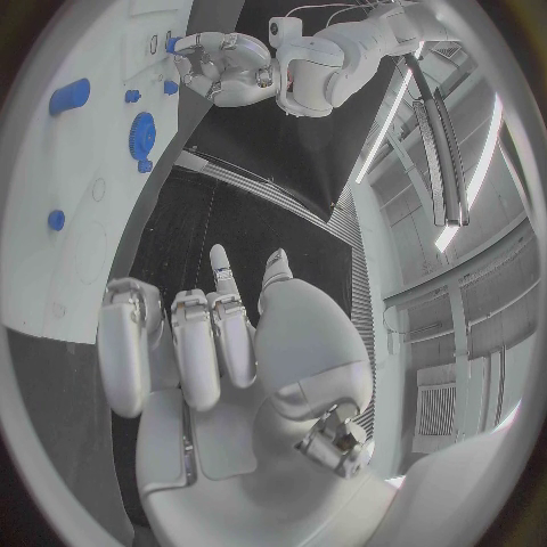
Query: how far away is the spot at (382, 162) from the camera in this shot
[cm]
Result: I'd say 211 cm.
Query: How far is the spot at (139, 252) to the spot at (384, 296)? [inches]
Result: Around 88 in.
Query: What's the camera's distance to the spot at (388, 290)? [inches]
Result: Maybe 63 in.
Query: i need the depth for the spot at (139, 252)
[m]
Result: It's 0.56 m away.
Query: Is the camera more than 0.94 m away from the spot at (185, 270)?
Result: no
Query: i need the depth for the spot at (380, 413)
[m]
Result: It's roughly 1.12 m from the lens.
